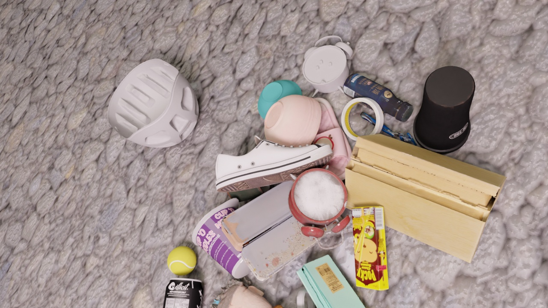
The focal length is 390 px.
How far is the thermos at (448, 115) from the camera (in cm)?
70.5
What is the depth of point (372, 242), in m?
0.720
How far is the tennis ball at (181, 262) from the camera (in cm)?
89.7
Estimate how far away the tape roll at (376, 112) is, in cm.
84.4
